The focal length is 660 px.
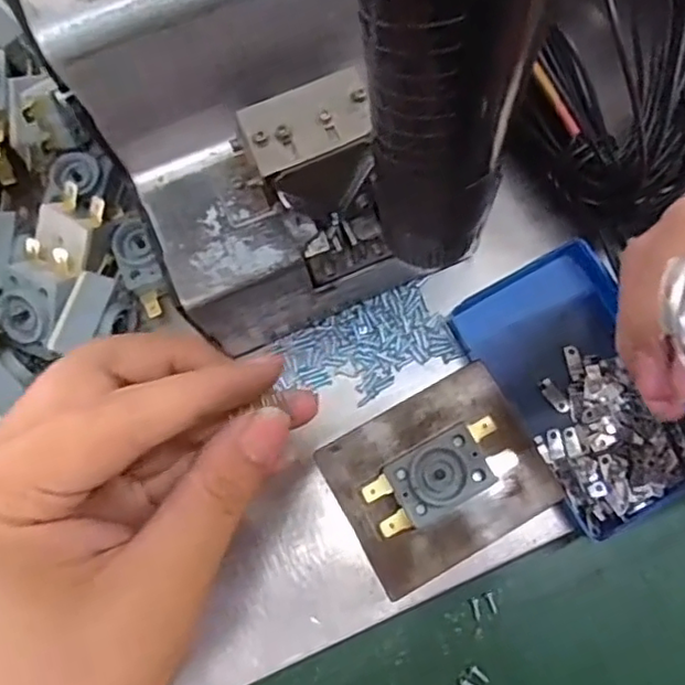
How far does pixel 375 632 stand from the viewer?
291 millimetres

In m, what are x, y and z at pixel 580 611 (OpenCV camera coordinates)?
(0.104, 0.117, 0.283)

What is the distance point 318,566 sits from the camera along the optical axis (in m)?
0.274

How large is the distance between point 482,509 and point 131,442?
0.457 feet

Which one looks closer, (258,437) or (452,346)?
(258,437)

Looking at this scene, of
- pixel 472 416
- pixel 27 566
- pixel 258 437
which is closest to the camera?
pixel 27 566

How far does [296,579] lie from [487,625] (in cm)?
8.7

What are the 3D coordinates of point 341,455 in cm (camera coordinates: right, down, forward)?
(0.0, 4.4, 26.0)

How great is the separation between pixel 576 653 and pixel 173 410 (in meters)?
0.213

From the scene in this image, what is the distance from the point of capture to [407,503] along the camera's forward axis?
246mm

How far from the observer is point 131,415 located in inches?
6.81

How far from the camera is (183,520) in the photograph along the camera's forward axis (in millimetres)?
181

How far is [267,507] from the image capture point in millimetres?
280

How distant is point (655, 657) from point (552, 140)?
0.228 metres

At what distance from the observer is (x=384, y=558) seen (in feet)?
0.821

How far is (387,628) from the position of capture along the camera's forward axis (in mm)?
291

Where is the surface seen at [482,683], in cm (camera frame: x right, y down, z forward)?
(6.0, 14.6, 28.0)

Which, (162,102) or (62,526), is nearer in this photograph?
(62,526)

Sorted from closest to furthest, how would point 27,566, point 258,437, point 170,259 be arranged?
point 27,566 < point 258,437 < point 170,259

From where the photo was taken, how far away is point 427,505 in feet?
0.809

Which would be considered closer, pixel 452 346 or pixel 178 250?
pixel 178 250

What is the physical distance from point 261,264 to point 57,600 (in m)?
0.117

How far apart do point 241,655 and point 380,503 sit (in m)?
0.088
